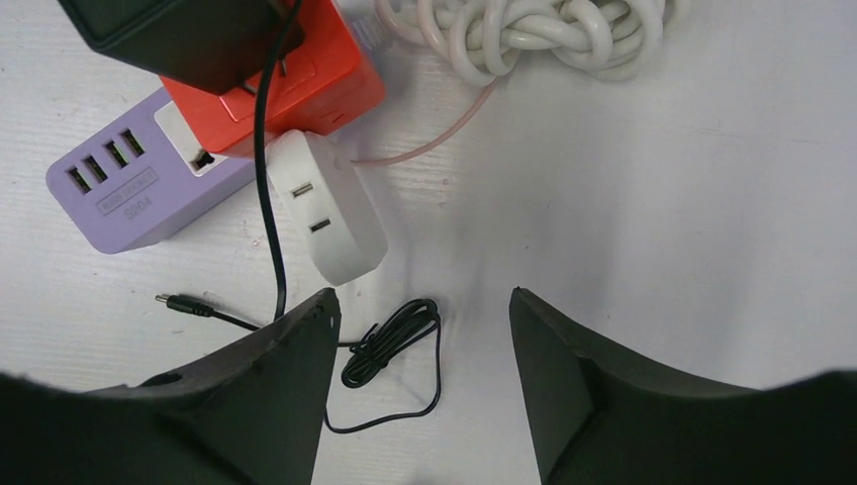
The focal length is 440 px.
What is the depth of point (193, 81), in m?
0.117
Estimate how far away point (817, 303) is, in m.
0.218
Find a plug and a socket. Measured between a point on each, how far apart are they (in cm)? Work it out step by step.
Plug: at (313, 179), depth ~ 14.2 cm
Socket: at (137, 181), depth ~ 19.7 cm
Difference across the image ~ 9.6 cm
Depth difference = 19.7 - 14.2 = 5.5 cm
Total distance = sqrt(difference across the image**2 + depth difference**2) = sqrt(9.6**2 + 5.5**2) = 11.1 cm
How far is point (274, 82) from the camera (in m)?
0.134
